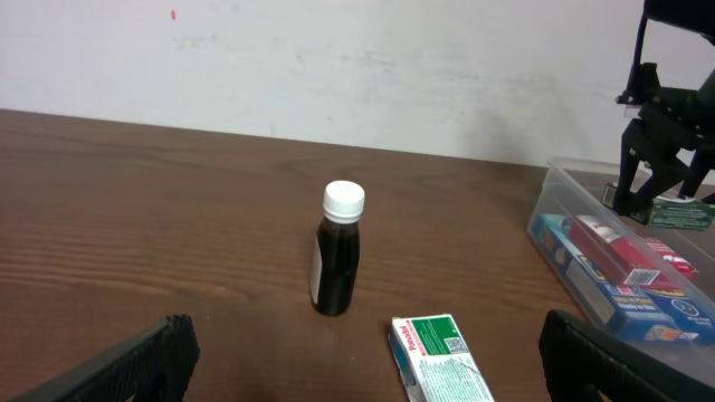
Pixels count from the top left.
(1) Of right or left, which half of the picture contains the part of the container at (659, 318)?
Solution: right
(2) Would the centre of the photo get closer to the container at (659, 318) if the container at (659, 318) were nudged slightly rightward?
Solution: no
